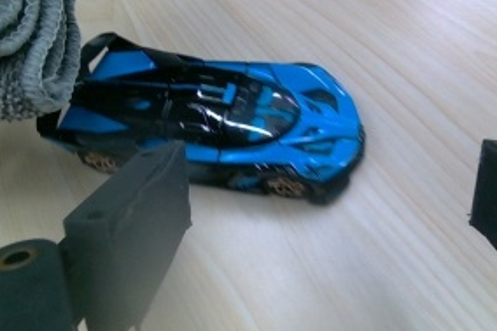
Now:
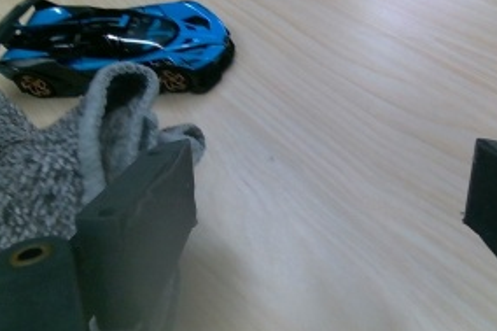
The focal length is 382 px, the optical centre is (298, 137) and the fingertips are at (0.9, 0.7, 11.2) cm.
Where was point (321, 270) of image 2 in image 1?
out of view
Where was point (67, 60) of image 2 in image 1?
[148, 141]
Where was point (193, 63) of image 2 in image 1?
[321, 172]
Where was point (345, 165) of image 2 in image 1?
out of view
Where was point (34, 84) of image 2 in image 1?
[100, 161]
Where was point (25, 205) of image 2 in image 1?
out of view
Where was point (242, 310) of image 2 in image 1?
out of view
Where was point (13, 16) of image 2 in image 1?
[82, 60]
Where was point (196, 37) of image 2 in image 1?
[323, 126]
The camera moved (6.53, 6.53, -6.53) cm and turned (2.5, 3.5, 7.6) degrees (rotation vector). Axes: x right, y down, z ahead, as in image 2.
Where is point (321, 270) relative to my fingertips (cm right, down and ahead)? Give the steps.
Match in image 1: out of view, so can't triangulate
Depth by eye ≈ 16.9 cm
Right of the camera = (x − centre x) × depth / focal length = (321 − 298) × 16.9 / 382 = 1.0 cm
Down from the camera = (y − centre y) × depth / focal length = (270 − 137) × 16.9 / 382 = 5.9 cm
From the fingertips = (right, down, depth) − fingertips = (1.0, 5.9, 16.9) − (0.9, 0.7, 11.2) = (0.1, 5.2, 5.7) cm
Between the fingers? no
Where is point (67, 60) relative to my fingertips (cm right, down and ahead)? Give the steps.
Match in image 1: (148, 141)
Lens distortion: small
With the camera's turn undone = (148, 141) rotated by (-2.5, -3.5, -7.6) degrees = (123, 180)
Shift in y = 180 − 60 = 120 px
Pixels from centre = 180 − 137 = 43 px
Depth = (focal length × move down − pixels from centre × move ahead) / shift = (382 × 6.53 − 43 × (-6.53)) / 120 = (2494.46 − (-280.79)) / 120 = 2775.25 / 120 = 23.1 cm
Right of the camera = (x − centre x) × depth / focal length = (67 − 298) × 23.1 / 382 = -14.0 cm
Down from the camera = (y − centre y) × depth / focal length = (60 − 137) × 23.1 / 382 = -4.7 cm
From the fingertips = (right, down, depth) − fingertips = (-14.0, -4.7, 23.1) − (0.9, 0.7, 11.2) = (-14.9, -5.4, 11.9) cm
Between the fingers? no
